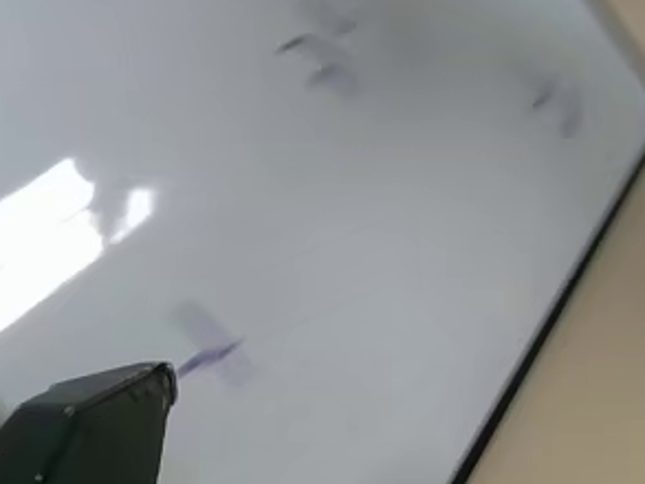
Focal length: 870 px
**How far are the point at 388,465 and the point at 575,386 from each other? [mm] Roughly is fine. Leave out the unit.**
71

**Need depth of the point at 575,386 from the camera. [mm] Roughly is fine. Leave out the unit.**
232

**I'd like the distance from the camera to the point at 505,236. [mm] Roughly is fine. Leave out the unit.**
240

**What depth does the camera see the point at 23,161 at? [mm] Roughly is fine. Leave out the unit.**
165

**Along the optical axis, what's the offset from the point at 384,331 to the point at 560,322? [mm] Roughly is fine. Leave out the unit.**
48

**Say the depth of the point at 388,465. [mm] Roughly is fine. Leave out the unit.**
188

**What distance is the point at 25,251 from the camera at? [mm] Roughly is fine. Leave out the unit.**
159

